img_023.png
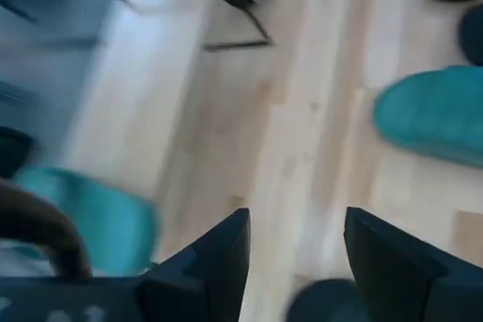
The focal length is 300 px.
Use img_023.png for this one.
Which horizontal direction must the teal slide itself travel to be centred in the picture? left
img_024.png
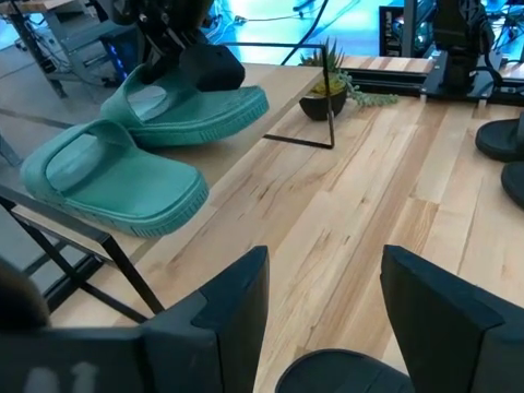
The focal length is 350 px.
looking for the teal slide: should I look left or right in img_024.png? left
